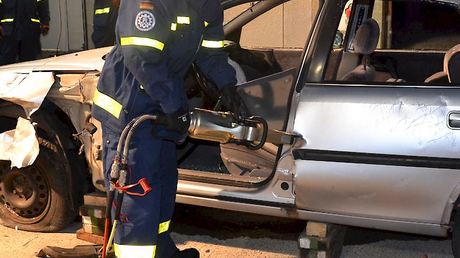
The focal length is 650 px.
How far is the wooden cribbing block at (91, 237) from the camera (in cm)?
399.2
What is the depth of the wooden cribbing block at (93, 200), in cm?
391.8
